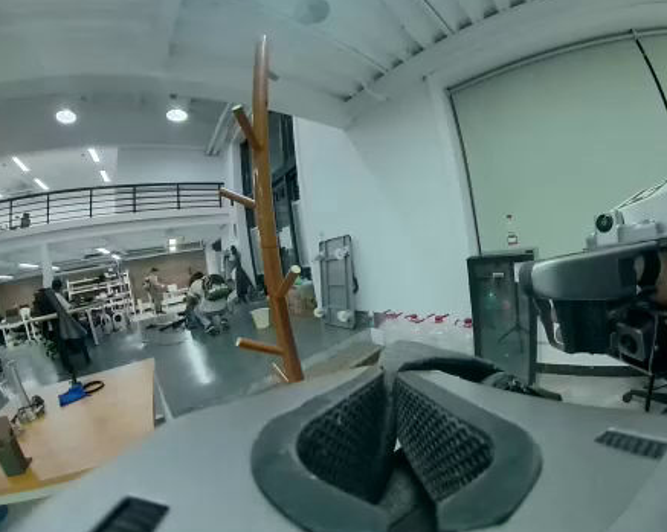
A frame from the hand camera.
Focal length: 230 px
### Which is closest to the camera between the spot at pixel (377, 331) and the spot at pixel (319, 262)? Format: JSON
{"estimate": "spot at pixel (377, 331)"}

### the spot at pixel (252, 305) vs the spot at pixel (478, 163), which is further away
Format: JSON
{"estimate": "spot at pixel (252, 305)"}

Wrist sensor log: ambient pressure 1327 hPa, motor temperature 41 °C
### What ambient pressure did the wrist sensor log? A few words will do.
1327 hPa

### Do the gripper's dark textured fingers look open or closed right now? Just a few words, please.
Slightly open, it seems

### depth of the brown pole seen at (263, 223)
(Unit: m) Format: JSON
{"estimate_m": 0.42}

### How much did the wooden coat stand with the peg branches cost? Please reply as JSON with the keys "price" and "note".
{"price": null, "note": "The photo can't show what it cost."}

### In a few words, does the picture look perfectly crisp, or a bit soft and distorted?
A bit soft, with wide-angle distortion

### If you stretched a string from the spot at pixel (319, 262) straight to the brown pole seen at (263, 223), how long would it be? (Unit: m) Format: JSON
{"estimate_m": 2.64}

